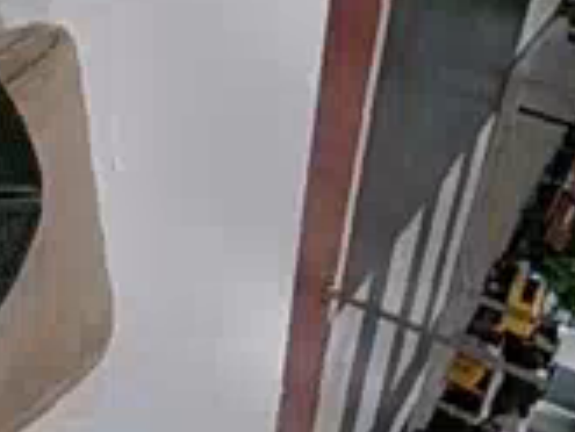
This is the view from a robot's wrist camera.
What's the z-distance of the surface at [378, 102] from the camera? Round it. The camera is 3.71 m from the surface at [378, 102].
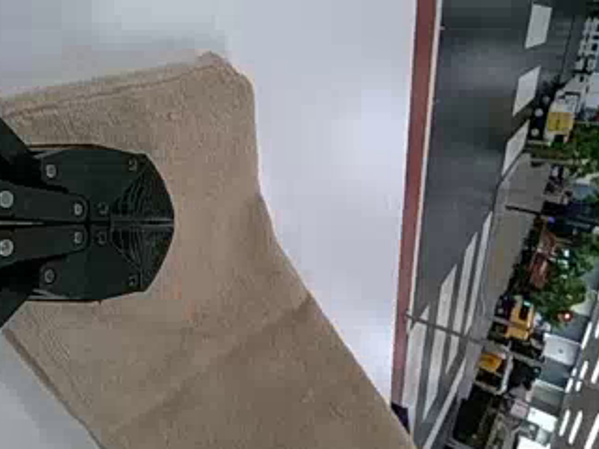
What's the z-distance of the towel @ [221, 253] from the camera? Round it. The camera is 0.29 m from the towel @ [221, 253].
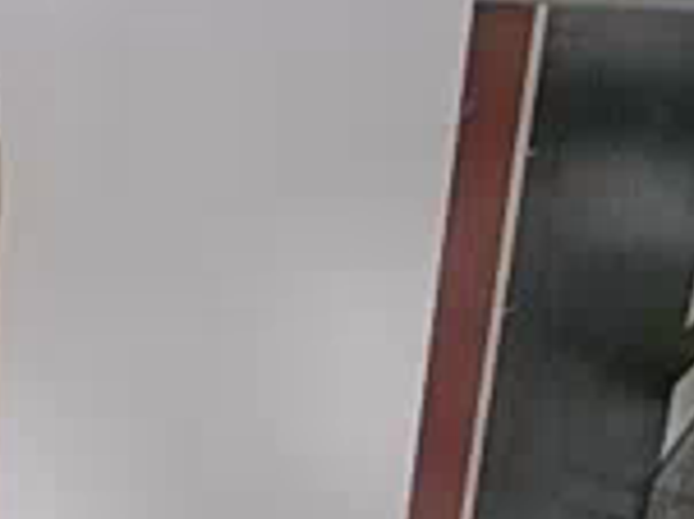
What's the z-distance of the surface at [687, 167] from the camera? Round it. The camera is 5.58 m from the surface at [687, 167].
